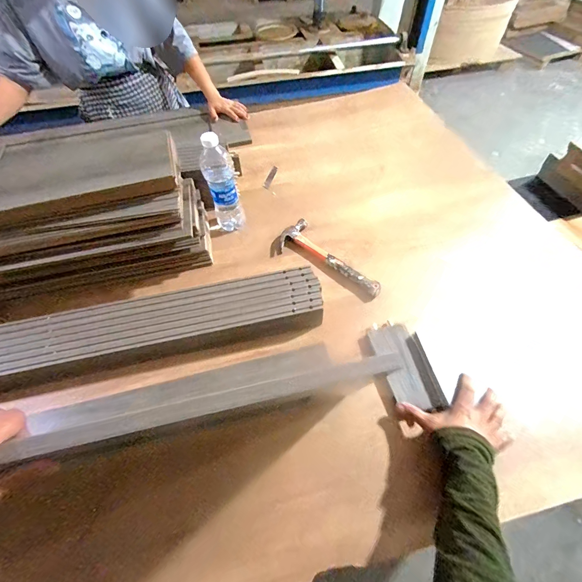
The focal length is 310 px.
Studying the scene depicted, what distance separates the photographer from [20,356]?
51.8cm

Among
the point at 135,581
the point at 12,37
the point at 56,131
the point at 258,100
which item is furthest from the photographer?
the point at 258,100

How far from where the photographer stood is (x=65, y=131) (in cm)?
99.2

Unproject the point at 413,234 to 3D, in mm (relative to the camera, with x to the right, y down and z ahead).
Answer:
(298, -138, 746)

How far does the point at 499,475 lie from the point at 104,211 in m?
0.789

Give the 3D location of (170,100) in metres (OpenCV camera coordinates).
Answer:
(-0.461, -0.727, 1.166)

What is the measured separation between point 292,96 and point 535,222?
180.1 cm

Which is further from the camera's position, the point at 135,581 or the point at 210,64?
the point at 210,64

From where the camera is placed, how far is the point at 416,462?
0.449 m

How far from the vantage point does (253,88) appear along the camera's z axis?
76.53 inches

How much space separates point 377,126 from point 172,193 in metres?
0.758

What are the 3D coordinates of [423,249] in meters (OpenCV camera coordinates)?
(0.311, -0.098, 0.716)

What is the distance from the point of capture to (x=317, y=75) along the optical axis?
203.0 centimetres

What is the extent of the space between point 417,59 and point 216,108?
1.849m

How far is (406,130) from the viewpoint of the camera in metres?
0.980

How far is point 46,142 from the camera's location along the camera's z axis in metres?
0.955

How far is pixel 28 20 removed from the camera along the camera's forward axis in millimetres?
848

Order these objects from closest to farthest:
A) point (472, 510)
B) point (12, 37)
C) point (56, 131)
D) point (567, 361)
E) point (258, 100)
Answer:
point (472, 510) → point (567, 361) → point (12, 37) → point (56, 131) → point (258, 100)

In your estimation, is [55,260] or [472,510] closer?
[472,510]

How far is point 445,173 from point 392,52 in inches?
72.05

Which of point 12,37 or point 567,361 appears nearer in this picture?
point 567,361

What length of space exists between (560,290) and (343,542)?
0.616 m

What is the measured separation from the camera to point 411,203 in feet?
2.650
